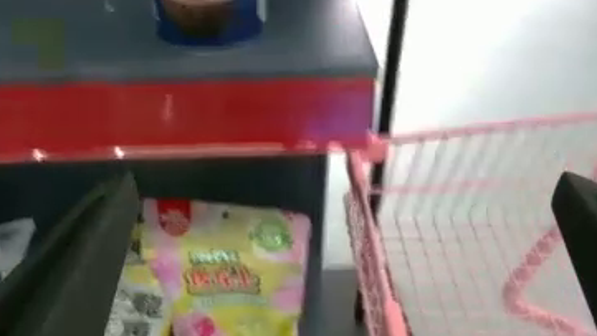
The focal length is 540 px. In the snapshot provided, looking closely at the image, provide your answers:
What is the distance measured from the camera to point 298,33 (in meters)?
0.33

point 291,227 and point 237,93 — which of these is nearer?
point 237,93

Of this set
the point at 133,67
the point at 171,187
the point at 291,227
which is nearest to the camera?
the point at 133,67

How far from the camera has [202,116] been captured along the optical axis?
303 mm

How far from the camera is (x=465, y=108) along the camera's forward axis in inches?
84.70

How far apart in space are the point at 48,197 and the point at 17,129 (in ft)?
1.61

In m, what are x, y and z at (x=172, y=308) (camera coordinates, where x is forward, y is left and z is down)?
(0.578, 0.136, 0.153)

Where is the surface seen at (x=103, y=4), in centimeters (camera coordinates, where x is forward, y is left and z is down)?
(37.0, 12.9, -10.8)

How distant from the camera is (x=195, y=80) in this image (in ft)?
0.97

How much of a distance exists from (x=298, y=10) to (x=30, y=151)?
0.18 m

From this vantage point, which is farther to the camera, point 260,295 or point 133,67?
point 260,295

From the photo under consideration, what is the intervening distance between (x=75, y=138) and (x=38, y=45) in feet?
0.20

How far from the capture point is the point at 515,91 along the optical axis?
7.467ft

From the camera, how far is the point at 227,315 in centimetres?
57.3

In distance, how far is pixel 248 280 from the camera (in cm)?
54.9

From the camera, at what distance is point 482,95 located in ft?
7.31
